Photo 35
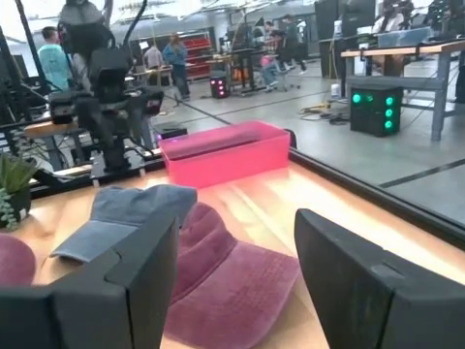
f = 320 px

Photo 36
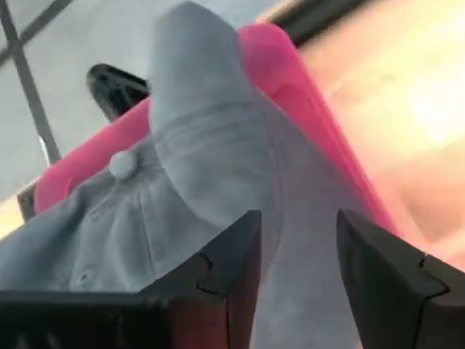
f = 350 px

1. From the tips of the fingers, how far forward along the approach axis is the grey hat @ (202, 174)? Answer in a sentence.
The grey hat @ (202, 174) is 0.04 m ahead.
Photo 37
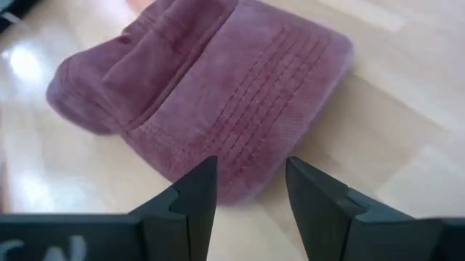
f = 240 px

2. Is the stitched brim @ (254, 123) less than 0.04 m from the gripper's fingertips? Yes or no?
yes
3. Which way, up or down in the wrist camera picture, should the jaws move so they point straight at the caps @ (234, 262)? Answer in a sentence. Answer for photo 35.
Shift down, then it points at the caps @ (234, 262).
